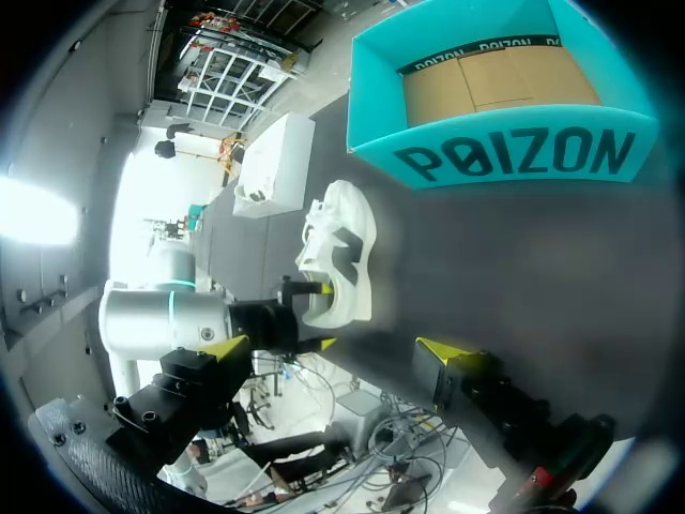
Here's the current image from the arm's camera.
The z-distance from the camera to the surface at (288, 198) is 585 mm.
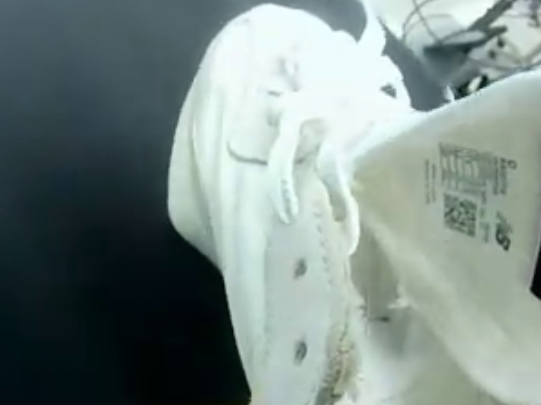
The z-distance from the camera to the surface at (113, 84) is 231 mm.
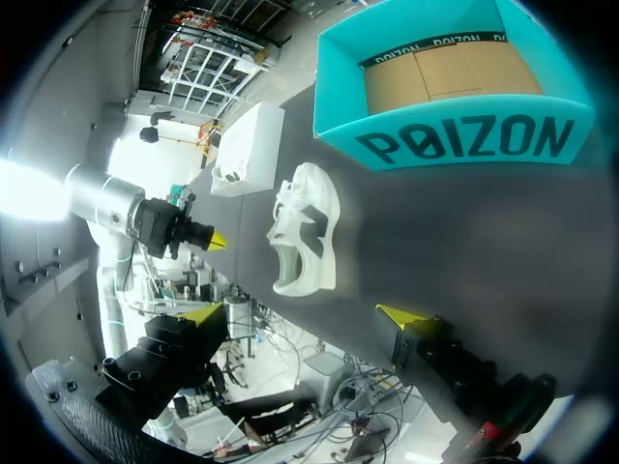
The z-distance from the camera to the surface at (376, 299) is 340 mm.
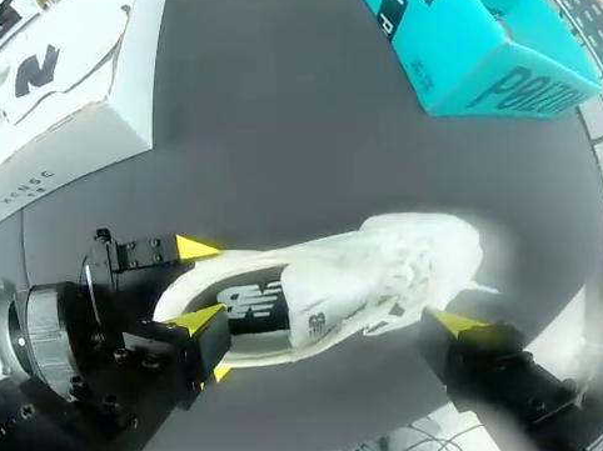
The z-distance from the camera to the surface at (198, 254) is 202 mm.
